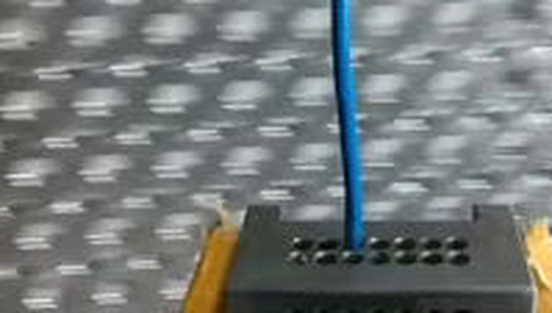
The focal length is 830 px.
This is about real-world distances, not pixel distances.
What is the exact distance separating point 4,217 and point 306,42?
10.1cm

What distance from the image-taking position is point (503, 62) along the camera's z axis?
0.235m

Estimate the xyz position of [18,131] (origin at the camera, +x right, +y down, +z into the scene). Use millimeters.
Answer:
(-71, -7, 243)

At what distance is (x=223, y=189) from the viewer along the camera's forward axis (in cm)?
24.9

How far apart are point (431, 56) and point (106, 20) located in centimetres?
9.0

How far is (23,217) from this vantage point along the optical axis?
25.2 cm

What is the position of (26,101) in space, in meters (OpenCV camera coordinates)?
(-0.068, -0.015, 0.239)

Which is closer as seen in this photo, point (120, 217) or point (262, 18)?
point (262, 18)

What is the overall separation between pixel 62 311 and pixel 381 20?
0.130 meters

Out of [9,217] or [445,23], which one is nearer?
[445,23]

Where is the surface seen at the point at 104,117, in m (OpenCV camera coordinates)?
(-0.048, -0.011, 0.241)

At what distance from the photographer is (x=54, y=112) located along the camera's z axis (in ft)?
0.790

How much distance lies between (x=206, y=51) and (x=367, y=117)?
0.162 ft

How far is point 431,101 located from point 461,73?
1.2cm

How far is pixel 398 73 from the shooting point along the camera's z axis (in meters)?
0.236

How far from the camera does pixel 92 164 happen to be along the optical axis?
24.6 cm

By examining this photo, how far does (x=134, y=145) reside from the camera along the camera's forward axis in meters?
0.244

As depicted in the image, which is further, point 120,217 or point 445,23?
point 120,217

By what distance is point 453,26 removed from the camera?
23.1cm

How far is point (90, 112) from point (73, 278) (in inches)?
2.09

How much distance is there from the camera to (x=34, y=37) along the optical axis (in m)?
0.233
